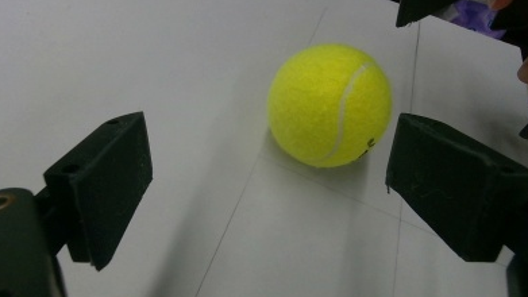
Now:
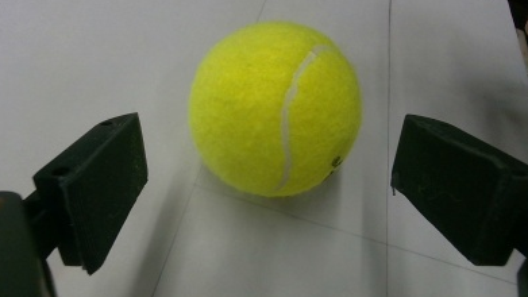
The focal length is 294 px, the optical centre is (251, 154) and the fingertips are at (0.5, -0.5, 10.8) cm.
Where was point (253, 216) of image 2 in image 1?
[299, 185]
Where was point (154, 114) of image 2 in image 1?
[230, 102]
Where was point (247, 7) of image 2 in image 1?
[302, 32]
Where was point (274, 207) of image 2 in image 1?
[317, 179]
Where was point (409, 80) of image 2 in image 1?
[428, 102]
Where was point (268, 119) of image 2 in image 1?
[331, 104]
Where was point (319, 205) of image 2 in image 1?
[350, 181]
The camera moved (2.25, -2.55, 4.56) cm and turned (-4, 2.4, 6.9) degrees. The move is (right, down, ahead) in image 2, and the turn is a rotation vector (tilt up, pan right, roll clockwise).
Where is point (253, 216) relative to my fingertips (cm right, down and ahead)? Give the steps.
In image 1: (299, 185)
Lens distortion: small
Corrected for the turn = (299, 185) rotated by (4, -2.4, -6.9) degrees = (288, 159)
Disparity in y = 159 - 216 = -57 px
Pixels from centre = 159 - 154 = 5 px
Depth = (focal length · move down - pixels from centre · move ahead) / disparity = (294 · (-2.55) - 5 · 4.56) / (-57) = (-749.7 - 22.8) / (-57) = -772.5 / (-57) = 13.6 cm
Right of the camera = (x - centre x) · depth / focal length = (253 - 251) · 13.6 / 294 = 0.1 cm
Down from the camera = (y - centre y) · depth / focal length = (216 - 154) · 13.6 / 294 = 2.9 cm
From the fingertips = (right, down, depth) - fingertips = (0.1, 2.9, 13.6) - (0.5, -0.5, 10.8) = (-0.4, 3.4, 2.8) cm
Between the fingers? no
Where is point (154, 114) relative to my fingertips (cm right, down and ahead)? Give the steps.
In image 1: (230, 102)
Lens distortion: small
Corrected for the turn = (230, 102) rotated by (4, -2.4, -6.9) degrees = (210, 84)
Disparity in x = 210 - 154 = 56 px
Pixels from centre = 210 - 251 = -41 px
Depth = (focal length · move right - pixels from centre · move ahead) / disparity = (294 · 2.25 - (-41) · 4.56) / 56 = (661.5 - (-186.96)) / 56 = 848.46 / 56 = 15.2 cm
Right of the camera = (x - centre x) · depth / focal length = (154 - 251) · 15.2 / 294 = -5.0 cm
Down from the camera = (y - centre y) · depth / focal length = (114 - 154) · 15.2 / 294 = -2.1 cm
From the fingertips = (right, down, depth) - fingertips = (-5.0, -2.1, 15.2) - (0.5, -0.5, 10.8) = (-5.5, -1.6, 4.4) cm
Between the fingers? no
